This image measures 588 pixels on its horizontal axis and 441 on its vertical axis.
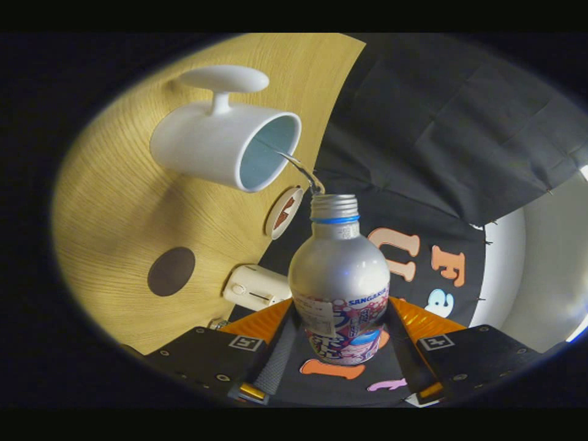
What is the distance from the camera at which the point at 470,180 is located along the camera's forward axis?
63.9 cm

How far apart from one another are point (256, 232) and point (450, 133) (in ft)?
2.603

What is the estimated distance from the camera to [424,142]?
24.41 inches

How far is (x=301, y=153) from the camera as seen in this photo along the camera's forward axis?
512mm

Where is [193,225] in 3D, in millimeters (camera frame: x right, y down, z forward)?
(-140, 6, 253)

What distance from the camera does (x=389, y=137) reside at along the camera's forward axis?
0.680m

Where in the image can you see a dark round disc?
[171,271]

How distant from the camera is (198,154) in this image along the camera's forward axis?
0.114 m

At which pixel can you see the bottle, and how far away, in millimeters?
(340, 275), 98 millimeters

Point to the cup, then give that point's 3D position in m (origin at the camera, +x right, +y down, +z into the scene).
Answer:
(215, 147), at (-0.050, -0.050, 0.108)

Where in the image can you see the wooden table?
(117, 202)

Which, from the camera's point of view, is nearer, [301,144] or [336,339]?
[336,339]

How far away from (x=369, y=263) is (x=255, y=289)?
40.7cm

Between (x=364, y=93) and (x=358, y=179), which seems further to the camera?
(x=358, y=179)

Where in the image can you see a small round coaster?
[283, 212]

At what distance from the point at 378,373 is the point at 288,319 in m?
0.893

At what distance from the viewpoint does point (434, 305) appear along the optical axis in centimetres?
69.8

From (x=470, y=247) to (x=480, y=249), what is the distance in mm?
113

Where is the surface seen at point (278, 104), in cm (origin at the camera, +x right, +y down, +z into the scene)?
(-3.5, -20.3, 26.0)

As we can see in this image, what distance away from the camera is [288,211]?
2.218 ft

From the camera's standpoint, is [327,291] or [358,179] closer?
[327,291]

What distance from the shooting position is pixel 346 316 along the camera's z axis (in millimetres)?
99
